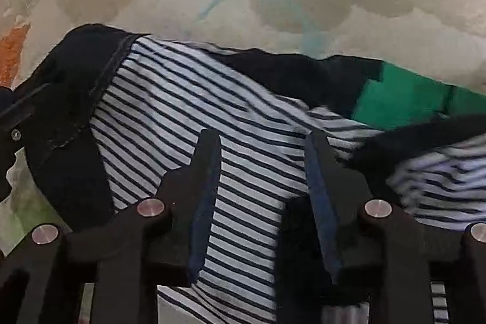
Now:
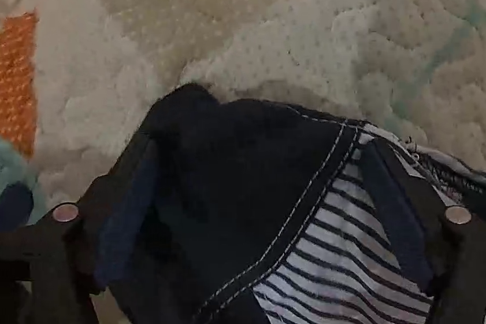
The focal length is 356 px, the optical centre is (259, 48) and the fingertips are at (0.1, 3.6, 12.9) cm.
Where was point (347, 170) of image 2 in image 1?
[130, 55]
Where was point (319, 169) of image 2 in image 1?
[113, 56]
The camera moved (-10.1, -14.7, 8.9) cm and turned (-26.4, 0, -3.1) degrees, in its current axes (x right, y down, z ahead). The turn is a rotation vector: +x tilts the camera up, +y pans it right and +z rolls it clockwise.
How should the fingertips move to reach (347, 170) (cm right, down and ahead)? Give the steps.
In image 1: (130, 55)
Lens distortion: small
Corrected for the turn = (130, 55) rotated by (26.4, 0, 3.1) degrees = (120, -128)
Disparity in y = -128 - 170 = -298 px
Pixels from centre = -128 - 48 = -176 px
Depth = (focal length * move down - pixels from centre * move ahead) / disparity = (356 * (-14.7) - (-176) * 8.9) / (-298) = (-5233.2 - (-1566.4)) / (-298) = -3666.8 / (-298) = 12.3 cm
Right of the camera ~ 3.2 cm
Down from the camera ~ 4.5 cm
Offset = (right, down, depth) - fingertips = (3.2, 4.5, 12.3) - (0.1, 3.6, 12.9) = (3.1, 0.9, -0.6) cm
Between the fingers? maybe
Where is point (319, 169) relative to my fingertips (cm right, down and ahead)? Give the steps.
In image 1: (113, 56)
Lens distortion: small
Corrected for the turn = (113, 56) rotated by (26.4, 0, 3.1) degrees = (102, -128)
Disparity in y = -128 - 169 = -297 px
Pixels from centre = -128 - 48 = -176 px
Depth = (focal length * move down - pixels from centre * move ahead) / disparity = (356 * (-14.7) - (-176) * 8.9) / (-297) = (-5233.2 - (-1566.4)) / (-297) = -3666.8 / (-297) = 12.3 cm
Right of the camera ~ 2.2 cm
Down from the camera ~ 4.4 cm
Offset = (right, down, depth) - fingertips = (2.2, 4.4, 12.3) - (0.1, 3.6, 12.9) = (2.1, 0.8, -0.6) cm
Between the fingers? maybe
